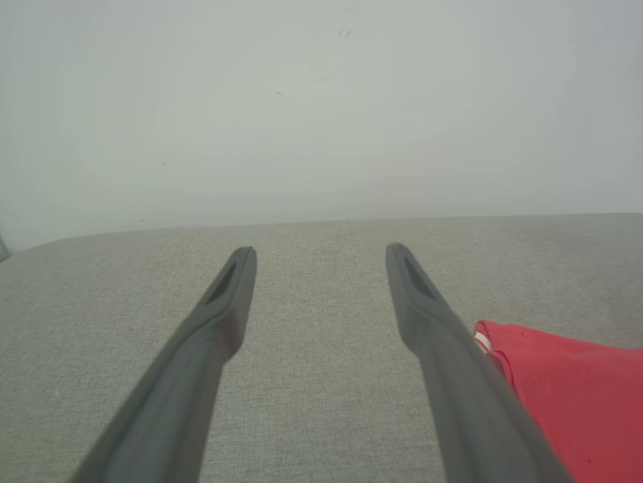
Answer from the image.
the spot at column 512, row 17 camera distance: 19.7 inches.
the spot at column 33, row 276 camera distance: 15.4 inches.
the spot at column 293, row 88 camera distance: 21.1 inches.
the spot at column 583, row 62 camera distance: 21.5 inches.
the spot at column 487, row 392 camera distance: 2.4 inches.
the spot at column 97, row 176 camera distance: 23.4 inches.
